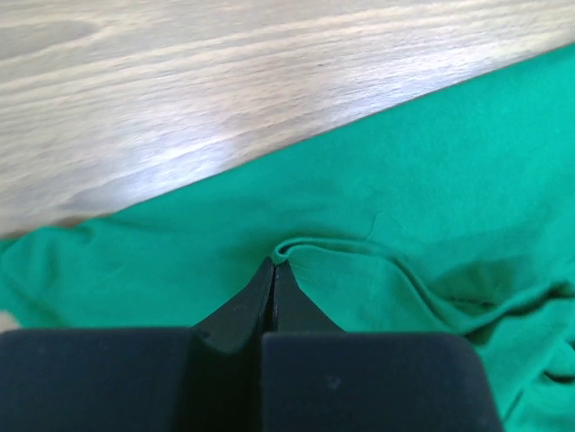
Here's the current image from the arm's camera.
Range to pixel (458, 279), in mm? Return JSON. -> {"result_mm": 187}
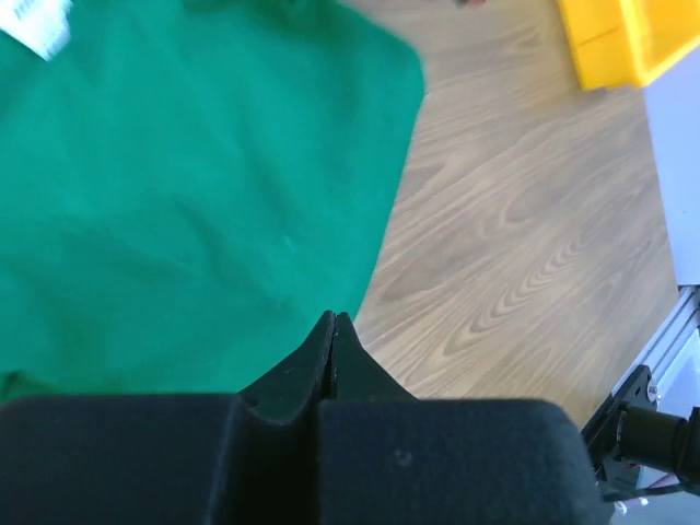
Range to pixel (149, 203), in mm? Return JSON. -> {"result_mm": 210}
